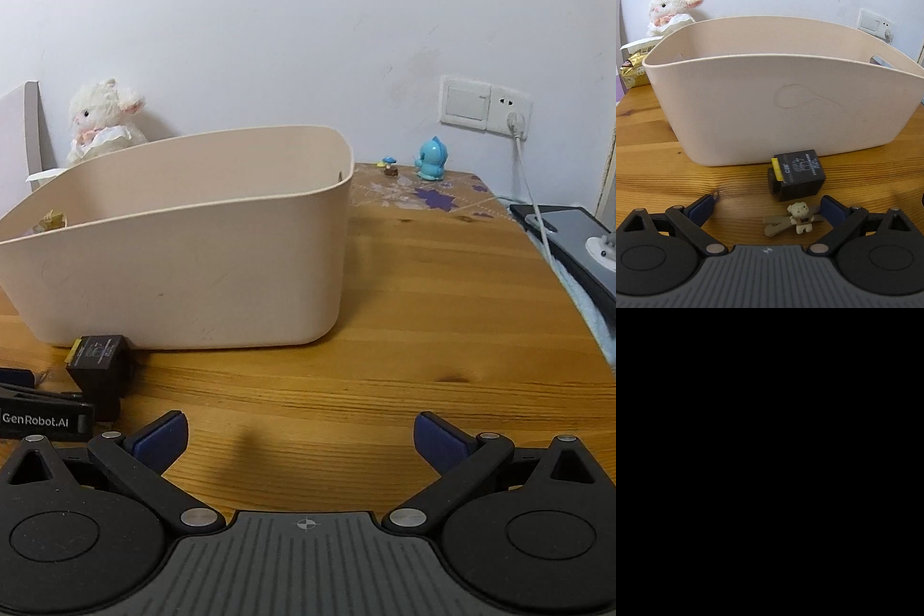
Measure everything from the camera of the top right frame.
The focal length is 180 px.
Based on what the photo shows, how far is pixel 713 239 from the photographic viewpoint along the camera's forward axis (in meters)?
0.065

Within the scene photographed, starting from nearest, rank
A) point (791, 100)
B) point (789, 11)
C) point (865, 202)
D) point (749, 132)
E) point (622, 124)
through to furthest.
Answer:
point (791, 100), point (749, 132), point (865, 202), point (622, 124), point (789, 11)

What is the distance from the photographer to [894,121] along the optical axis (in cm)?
15.3

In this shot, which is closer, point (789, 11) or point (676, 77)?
point (676, 77)

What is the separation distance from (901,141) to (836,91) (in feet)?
0.641

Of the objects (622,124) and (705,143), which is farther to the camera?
(622,124)

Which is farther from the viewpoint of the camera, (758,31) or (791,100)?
(758,31)

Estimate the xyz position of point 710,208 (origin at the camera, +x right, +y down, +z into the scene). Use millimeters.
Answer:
(-46, 43, 129)

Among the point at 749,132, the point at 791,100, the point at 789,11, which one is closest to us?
the point at 791,100

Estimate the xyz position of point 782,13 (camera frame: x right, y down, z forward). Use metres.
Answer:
(0.038, -0.413, 0.400)

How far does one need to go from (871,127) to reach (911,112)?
66 mm

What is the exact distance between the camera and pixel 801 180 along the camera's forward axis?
137 mm

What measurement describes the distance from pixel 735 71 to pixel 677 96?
0.133 feet

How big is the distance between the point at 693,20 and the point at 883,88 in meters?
0.440

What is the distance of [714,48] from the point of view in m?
0.227

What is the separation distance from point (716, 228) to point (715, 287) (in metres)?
0.105

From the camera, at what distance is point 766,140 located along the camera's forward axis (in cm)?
13.9

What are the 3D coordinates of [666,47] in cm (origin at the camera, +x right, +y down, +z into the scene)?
(-10.4, -10.9, 13.2)

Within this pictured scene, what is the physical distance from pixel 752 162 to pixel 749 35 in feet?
0.654

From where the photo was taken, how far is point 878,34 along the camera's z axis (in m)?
0.439

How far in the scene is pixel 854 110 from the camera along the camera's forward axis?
12.6 cm

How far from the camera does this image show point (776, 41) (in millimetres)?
242

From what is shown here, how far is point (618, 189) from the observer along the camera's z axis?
0.484 ft
